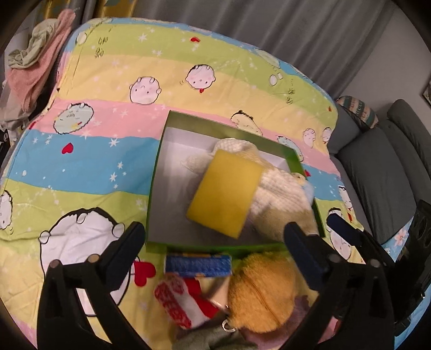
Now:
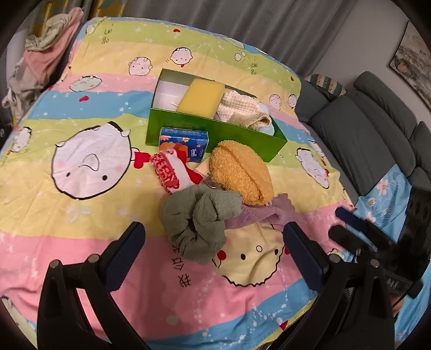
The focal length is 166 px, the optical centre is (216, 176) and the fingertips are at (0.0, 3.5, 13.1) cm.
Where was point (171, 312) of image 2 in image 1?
out of view
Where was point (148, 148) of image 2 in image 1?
[151, 256]
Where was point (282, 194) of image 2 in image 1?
[301, 298]
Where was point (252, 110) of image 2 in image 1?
[294, 202]
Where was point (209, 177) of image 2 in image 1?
[226, 313]
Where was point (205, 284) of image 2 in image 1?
out of view
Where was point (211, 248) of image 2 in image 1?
out of view
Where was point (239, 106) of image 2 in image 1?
[278, 193]
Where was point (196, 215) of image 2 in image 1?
out of view
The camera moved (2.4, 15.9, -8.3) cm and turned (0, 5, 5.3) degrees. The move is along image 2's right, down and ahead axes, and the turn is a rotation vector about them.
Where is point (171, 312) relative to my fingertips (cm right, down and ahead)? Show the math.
Same point in image 1: out of view, so can't triangulate
Depth ≈ 12.5 cm
Right of the camera ≈ -4.7 cm
Down from the camera ≈ 14.4 cm
Offset = (right, down, depth) - fingertips = (-4.7, 14.4, 12.5) - (0.0, 3.5, 13.1) = (-4.7, 10.9, -0.6) cm
Would closing now pinch that exact spot? no
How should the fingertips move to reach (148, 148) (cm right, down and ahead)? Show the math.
Same point in image 1: (151, 256)
Lens distortion: too large to triangulate
Depth ≈ 26.2 cm
Right of the camera ≈ -11.4 cm
Down from the camera ≈ -4.8 cm
Offset = (right, down, depth) - fingertips = (-11.4, -4.8, 26.2) - (0.0, 3.5, 13.1) = (-11.4, -8.3, 13.1) cm
Would closing now pinch that exact spot? no
